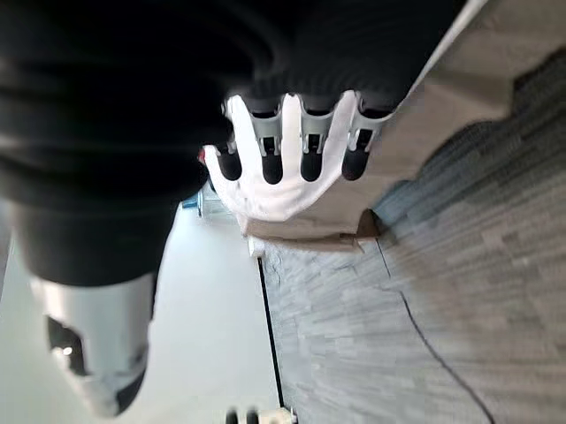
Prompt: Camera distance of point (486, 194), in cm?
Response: 68.9 cm

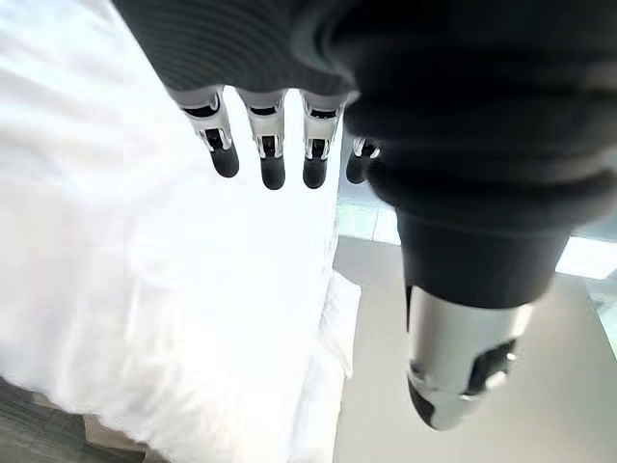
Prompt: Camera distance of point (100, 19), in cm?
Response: 22.3 cm

